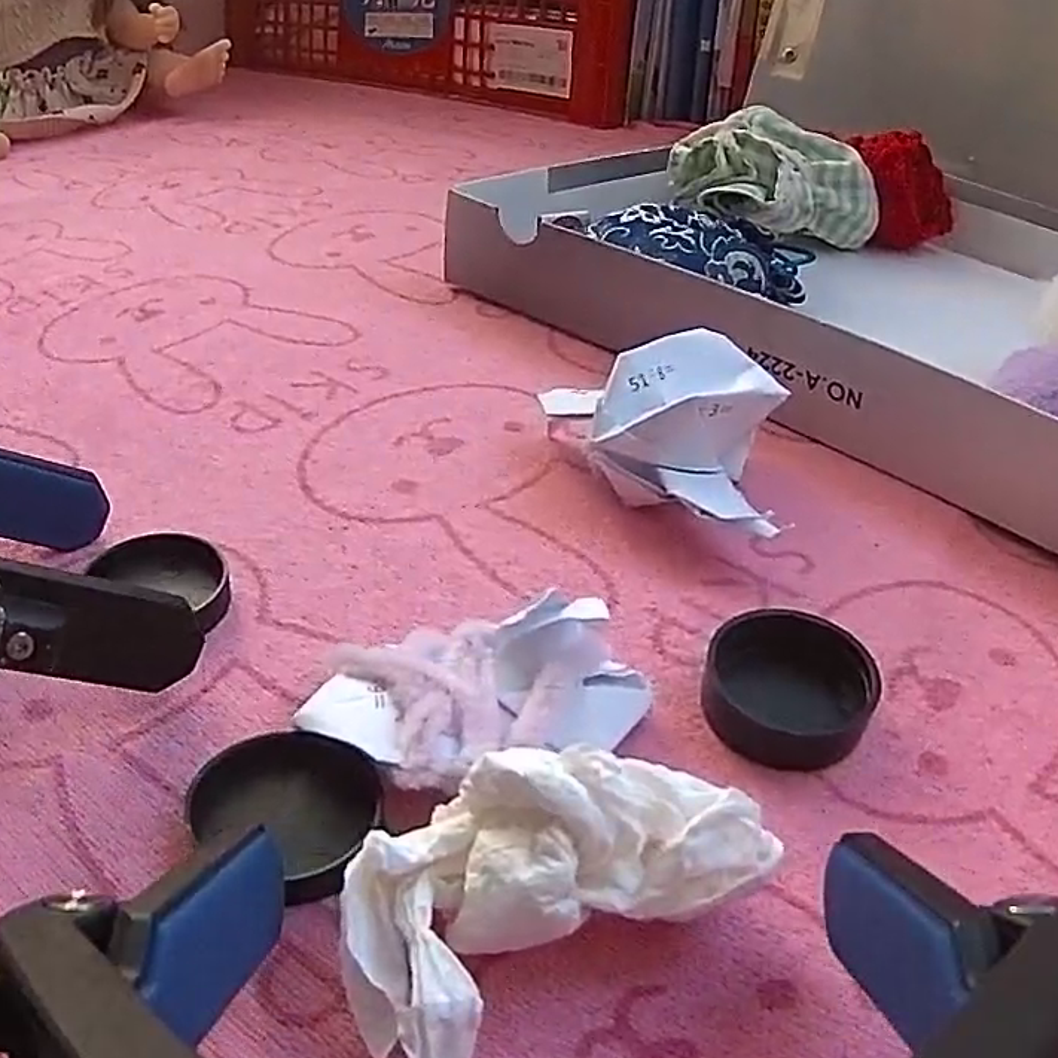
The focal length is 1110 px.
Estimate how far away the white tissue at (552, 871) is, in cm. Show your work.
Physical span ~ 5.8 cm
Edge pixels: (366, 1045), (665, 767)
Span in the image = sqrt((665 - 366)**2 + (1045 - 767)**2) = 408 px
Depth = focal length * physical span / span in the image = 1110 * 5.8 / 408 = 15.8 cm
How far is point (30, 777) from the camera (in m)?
0.184
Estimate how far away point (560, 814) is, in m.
0.150
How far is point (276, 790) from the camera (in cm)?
18.1
